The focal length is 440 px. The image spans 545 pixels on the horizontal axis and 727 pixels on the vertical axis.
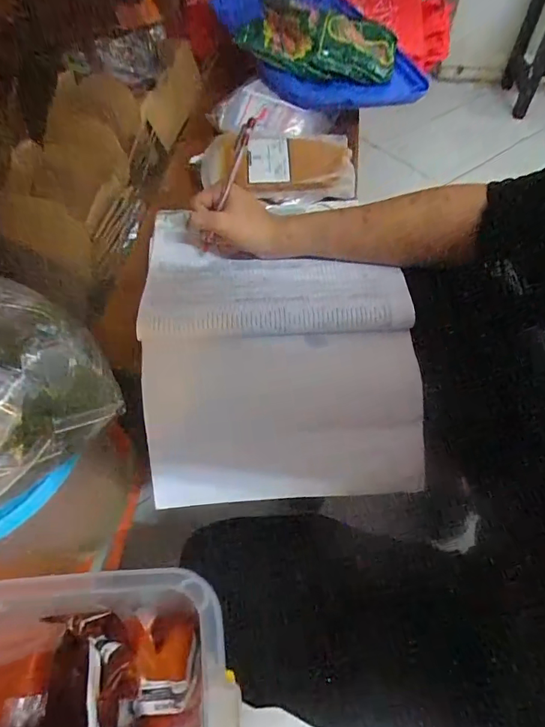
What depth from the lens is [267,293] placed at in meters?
0.481

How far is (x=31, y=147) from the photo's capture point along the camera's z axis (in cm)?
48.5

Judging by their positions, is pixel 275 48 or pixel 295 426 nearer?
pixel 295 426

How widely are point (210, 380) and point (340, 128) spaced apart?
0.518 meters

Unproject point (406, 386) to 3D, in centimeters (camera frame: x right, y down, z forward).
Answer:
(14.4, 2.5, 47.0)

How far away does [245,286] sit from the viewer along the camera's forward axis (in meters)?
0.486

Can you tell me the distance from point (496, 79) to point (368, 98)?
1742mm

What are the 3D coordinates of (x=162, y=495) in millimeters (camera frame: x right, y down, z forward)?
(-120, 145, 478)

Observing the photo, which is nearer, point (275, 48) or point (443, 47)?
point (275, 48)

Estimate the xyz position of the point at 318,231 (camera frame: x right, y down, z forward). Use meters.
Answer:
(0.050, -0.145, 0.479)

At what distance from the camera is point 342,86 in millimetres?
727

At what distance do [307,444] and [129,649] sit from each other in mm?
259

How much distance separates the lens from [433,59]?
961 millimetres

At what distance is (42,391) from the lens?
36.0 centimetres

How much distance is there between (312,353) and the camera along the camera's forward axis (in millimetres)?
478

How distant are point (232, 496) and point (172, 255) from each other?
294 mm

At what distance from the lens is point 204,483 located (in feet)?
1.581

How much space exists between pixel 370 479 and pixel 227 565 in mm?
203

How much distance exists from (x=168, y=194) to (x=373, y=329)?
0.573m

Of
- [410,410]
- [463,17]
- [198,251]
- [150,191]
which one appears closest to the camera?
[410,410]

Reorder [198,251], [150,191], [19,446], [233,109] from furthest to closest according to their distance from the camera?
[150,191] → [233,109] → [198,251] → [19,446]

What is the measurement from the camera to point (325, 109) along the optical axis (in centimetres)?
70.8
